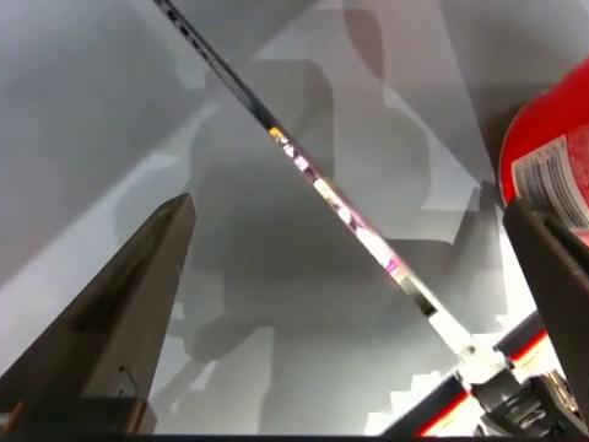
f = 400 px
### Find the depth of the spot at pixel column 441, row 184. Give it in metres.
Looks like 0.142 m.

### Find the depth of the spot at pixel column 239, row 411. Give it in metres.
Looks like 0.148 m.

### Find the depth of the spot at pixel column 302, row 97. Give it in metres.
Looks like 0.153 m.

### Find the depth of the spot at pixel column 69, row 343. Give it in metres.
Looks like 0.077 m.

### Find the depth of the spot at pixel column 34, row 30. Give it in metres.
Looks like 0.172 m.

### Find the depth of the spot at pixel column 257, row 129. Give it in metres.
Looks like 0.155 m.

